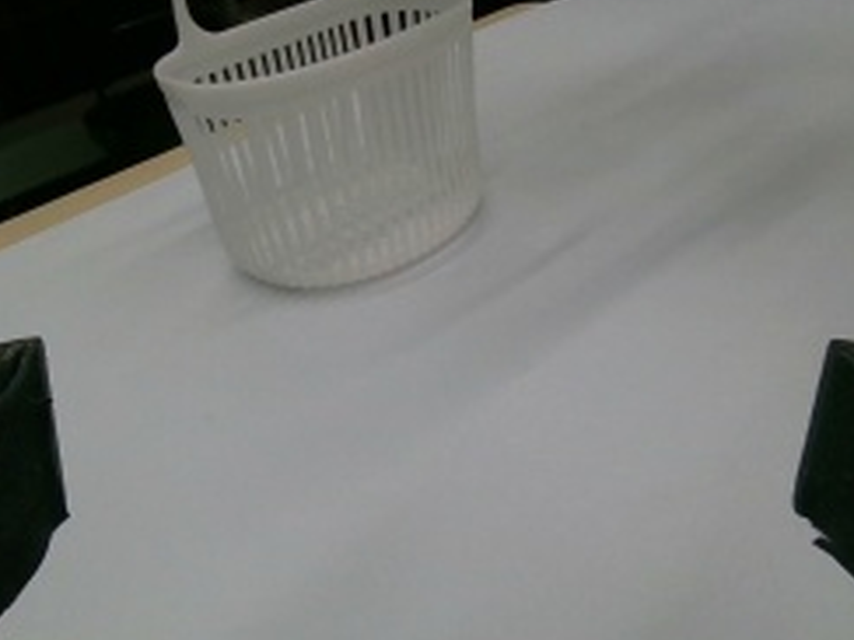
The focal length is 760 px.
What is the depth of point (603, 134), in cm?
41.1
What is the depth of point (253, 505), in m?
0.233
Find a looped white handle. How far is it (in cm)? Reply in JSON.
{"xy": [190, 33], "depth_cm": 32.5}
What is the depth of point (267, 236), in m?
0.311
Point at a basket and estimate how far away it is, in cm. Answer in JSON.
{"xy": [320, 92], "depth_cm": 27.0}
